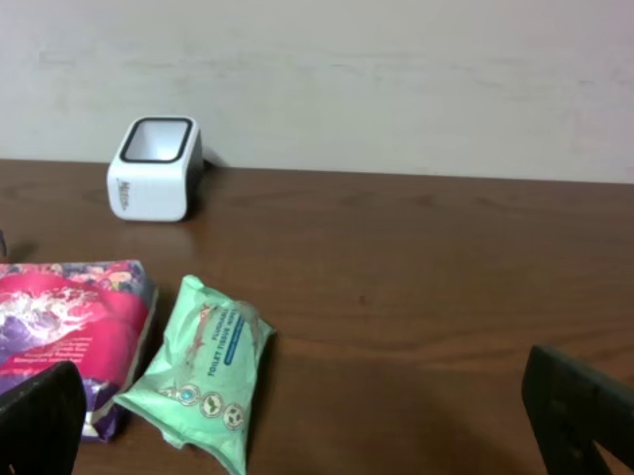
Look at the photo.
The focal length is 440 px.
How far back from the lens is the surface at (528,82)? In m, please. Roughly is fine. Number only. 0.52
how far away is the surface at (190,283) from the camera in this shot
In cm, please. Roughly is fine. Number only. 30
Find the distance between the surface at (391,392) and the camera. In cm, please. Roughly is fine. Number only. 29
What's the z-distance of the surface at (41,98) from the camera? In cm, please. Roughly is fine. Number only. 57
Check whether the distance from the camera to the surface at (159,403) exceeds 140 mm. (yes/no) Yes.
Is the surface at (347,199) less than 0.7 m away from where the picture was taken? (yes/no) Yes.
